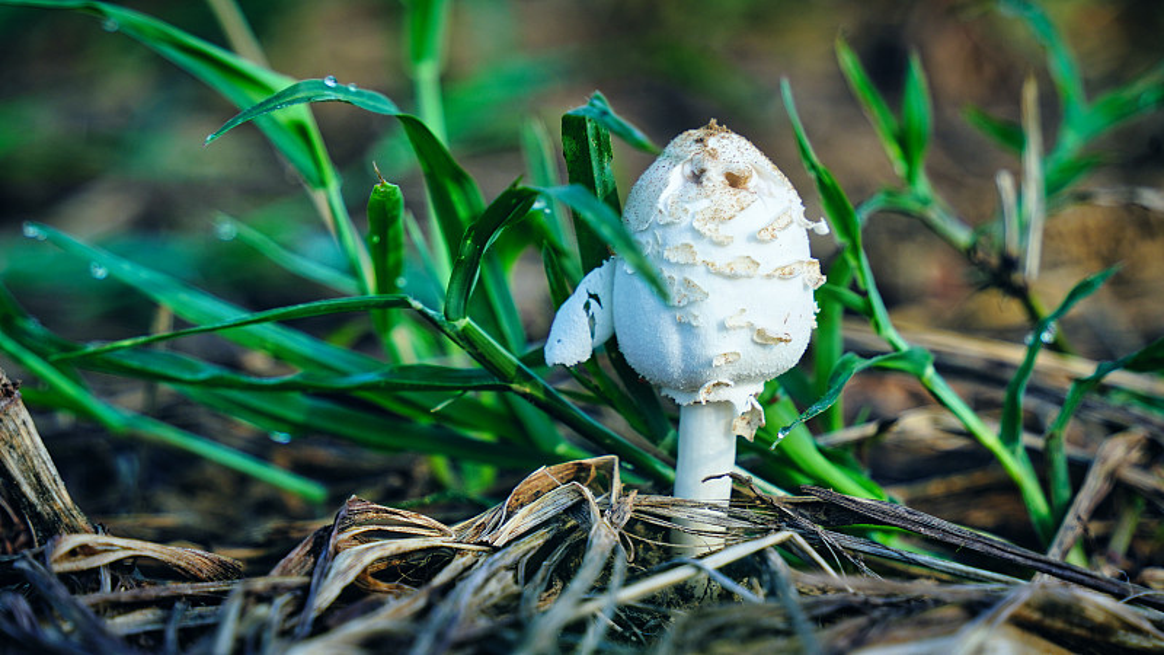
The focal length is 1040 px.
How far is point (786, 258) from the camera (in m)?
0.19
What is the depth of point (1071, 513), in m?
0.23
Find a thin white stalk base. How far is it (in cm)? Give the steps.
Pixel: (704, 463)
Edges: (697, 553), (709, 403)
Span in pixels = √((709 - 697)² + (553 - 403)²) = 150 px
True span ≈ 3.0 cm
Depth = focal length × true span / span in pixels = 1040 × 3.0 / 150 = 20.8 cm
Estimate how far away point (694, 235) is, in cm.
18.8
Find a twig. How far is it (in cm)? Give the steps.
Pixel: (1097, 486)
Edges: (1051, 556), (1135, 430)
Span in pixels = √((1135 - 1051)² + (556 - 430)²) = 151 px
True span ≈ 3.6 cm
Depth = focal length × true span / span in pixels = 1040 × 3.6 / 151 = 24.8 cm
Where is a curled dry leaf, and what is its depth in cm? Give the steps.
Pixel: (134, 548)
Edges: (51, 548), (242, 566)
Span in pixels = √((242 - 51)² + (566 - 548)²) = 192 px
True span ≈ 3.6 cm
Depth = focal length × true span / span in pixels = 1040 × 3.6 / 192 = 19.5 cm
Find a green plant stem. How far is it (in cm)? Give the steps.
Pixel: (965, 414)
Edges: (857, 274), (1052, 536)
Span in pixels = √((1052 - 857)² + (536 - 274)²) = 327 px
True span ≈ 7.2 cm
Depth = focal length × true span / span in pixels = 1040 × 7.2 / 327 = 22.9 cm
